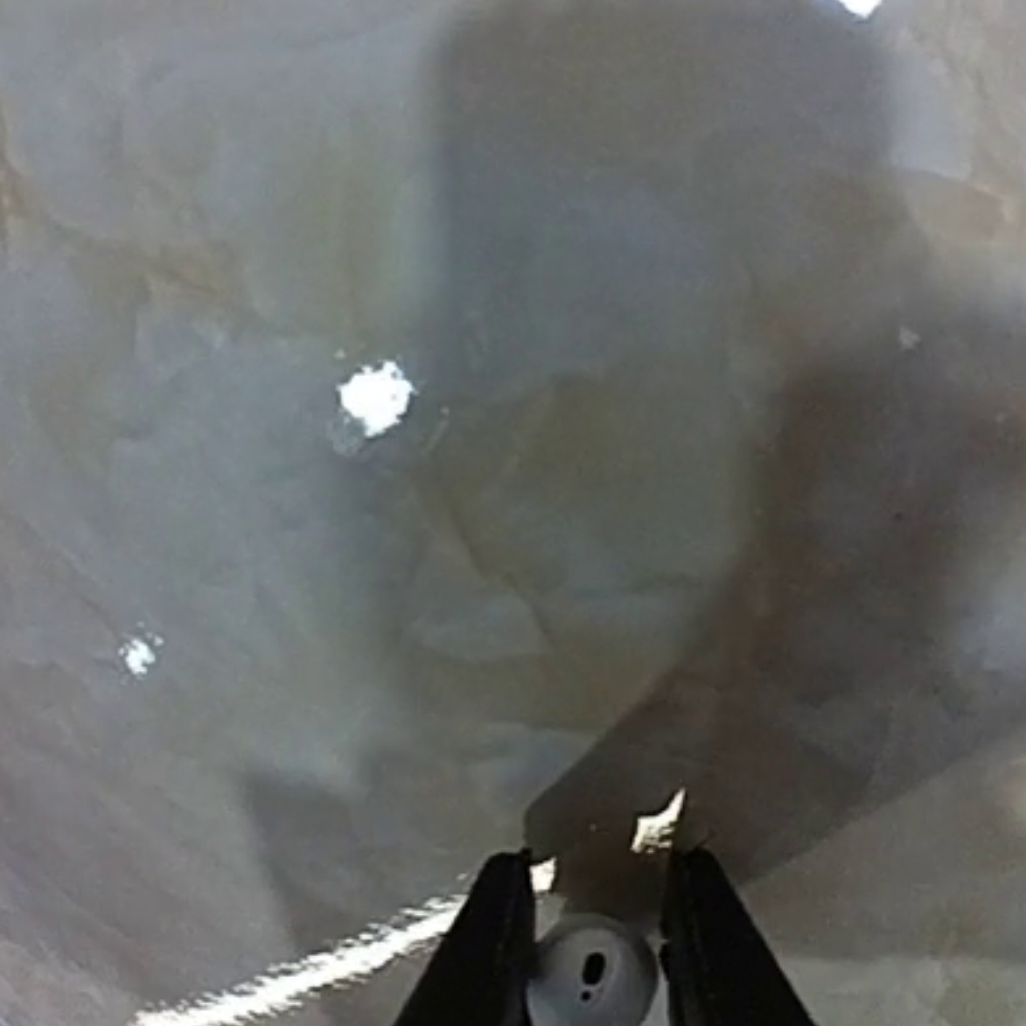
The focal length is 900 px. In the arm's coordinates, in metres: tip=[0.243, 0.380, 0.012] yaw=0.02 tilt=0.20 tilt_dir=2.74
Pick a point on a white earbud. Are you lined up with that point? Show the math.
White earbud: at (594, 982)
Where the gripper would land: (599, 891)
Gap right in the picture ~ 0.000 m
Gap up in the picture ~ -0.009 m
Picture right, in the arm's axes = (cos(yaw), sin(yaw)) = (cos(0.02), sin(0.02)) = (1.000, 0.020)
Picture up, in the arm's axes = (-sin(yaw), cos(yaw)) = (-0.020, 1.000)
Move = gap right * picture right + gap up * picture up = 0.000 * (1.000, 0.020) + (-0.009) * (-0.020, 1.000) = (0.000, -0.009) m
New position = tip + move = (0.243, 0.380) + (0.000, -0.009) = (0.243, 0.371) m
Length of the move = sqrt(0.000**2 + (-0.009)**2) = 0.009 m
Lined up (within 0.02 m)? 0.009 < 0.02, so yes
